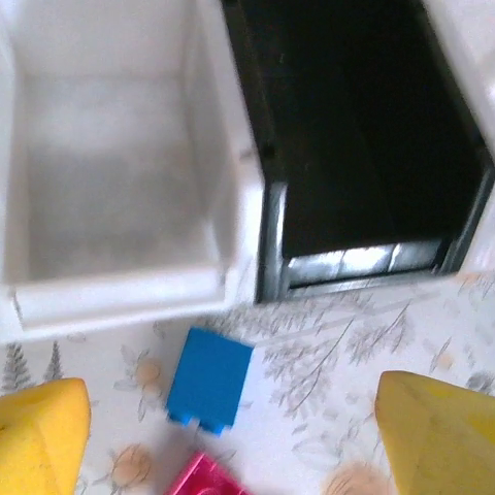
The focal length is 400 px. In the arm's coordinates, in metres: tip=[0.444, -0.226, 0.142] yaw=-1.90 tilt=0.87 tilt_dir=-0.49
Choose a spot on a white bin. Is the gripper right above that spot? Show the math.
White bin: at (97, 175)
Going straight down, the gripper lands at: (189, 407)
Gap right in the image ≈ -0.059 m
Gap up in the image ≈ 0.129 m
Image right, in the arm's axes = (cos(yaw), sin(yaw)) = (cos(-1.90), sin(-1.90)) = (-0.323, -0.946)
Image up, in the arm's axes = (-sin(yaw), cos(yaw)) = (0.946, -0.323)
Move = gap right × image right + gap up × image up = -0.059 × (-0.323, -0.946) + 0.129 × (0.946, -0.323) = (0.141, 0.014) m
Target = tip + move = (0.444, -0.226) + (0.141, 0.014) = (0.585, -0.212) m
Length of the move = √(0.141² + 0.014²) = 0.142 m
Lined up (within 0.02 m)? 0.142 ≥ 0.02, so no
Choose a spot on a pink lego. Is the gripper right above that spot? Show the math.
Pink lego: at (205, 480)
Going straight down, the gripper lands at: (189, 407)
Gap right in the image ≈ 0.009 m
Gap up in the image ≈ -0.033 m
Image right, in the arm's axes = (cos(yaw), sin(yaw)) = (cos(-1.90), sin(-1.90)) = (-0.323, -0.946)
Image up, in the arm's axes = (-sin(yaw), cos(yaw)) = (0.946, -0.323)
Move = gap right × image right + gap up × image up = 0.009 × (-0.323, -0.946) + (-0.033) × (0.946, -0.323) = (-0.034, 0.002) m
Target = tip + move = (0.444, -0.226) + (-0.034, 0.002) = (0.410, -0.224) m
Length of the move = √((-0.034)² + 0.002²) = 0.034 m
Lined up (within 0.02 m)? 0.034 ≥ 0.02, so no
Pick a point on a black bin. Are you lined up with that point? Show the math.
Black bin: at (365, 144)
Going straight down, the gripper lands at: (189, 407)
Gap right in the image ≈ 0.118 m
Gap up in the image ≈ 0.169 m
Image right, in the arm's axes = (cos(yaw), sin(yaw)) = (cos(-1.90), sin(-1.90)) = (-0.323, -0.946)
Image up, in the arm's axes = (-sin(yaw), cos(yaw)) = (0.946, -0.323)
Move = gap right × image right + gap up × image up = 0.118 × (-0.323, -0.946) + 0.169 × (0.946, -0.323) = (0.122, -0.166) m
Target = tip + move = (0.444, -0.226) + (0.122, -0.166) = (0.566, -0.392) m
Length of the move = √(0.122² + (-0.166)²) = 0.206 m
Lined up (within 0.02 m)? 0.206 ≥ 0.02, so no
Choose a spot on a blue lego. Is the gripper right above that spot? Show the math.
Blue lego: at (210, 378)
Going straight down, the gripper lands at: (189, 407)
Gap right in the image ≈ 0.009 m
Gap up in the image ≈ 0.013 m
Image right, in the arm's axes = (cos(yaw), sin(yaw)) = (cos(-1.90), sin(-1.90)) = (-0.323, -0.946)
Image up, in the arm's axes = (-sin(yaw), cos(yaw)) = (0.946, -0.323)
Move = gap right × image right + gap up × image up = 0.009 × (-0.323, -0.946) + 0.013 × (0.946, -0.323) = (0.009, -0.013) m
Target = tip + move = (0.444, -0.226) + (0.009, -0.013) = (0.453, -0.239) m
Length of the move = √(0.009² + (-0.013)²) = 0.016 m
Lined up (within 0.02 m)? 0.016 < 0.02, so yes
